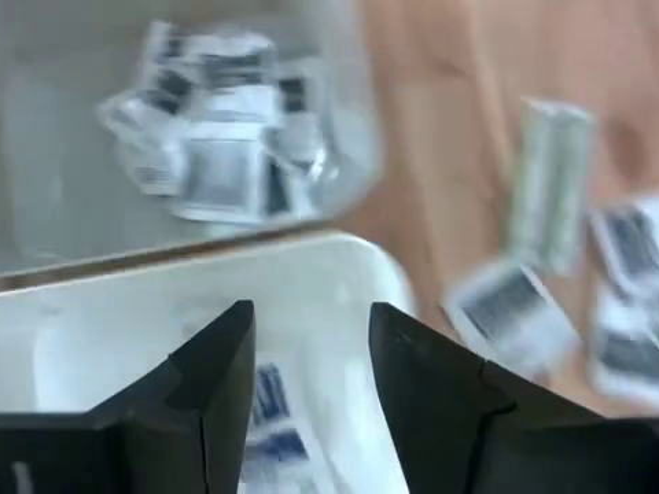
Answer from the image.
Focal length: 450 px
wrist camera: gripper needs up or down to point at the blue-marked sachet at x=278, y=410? down
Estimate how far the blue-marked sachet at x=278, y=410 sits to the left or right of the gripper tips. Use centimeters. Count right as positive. -1.2
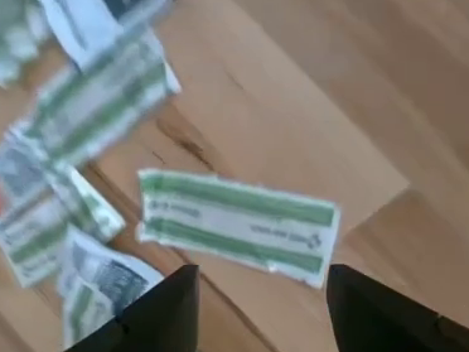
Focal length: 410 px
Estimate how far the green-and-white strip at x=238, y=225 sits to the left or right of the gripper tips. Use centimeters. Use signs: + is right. -0.7
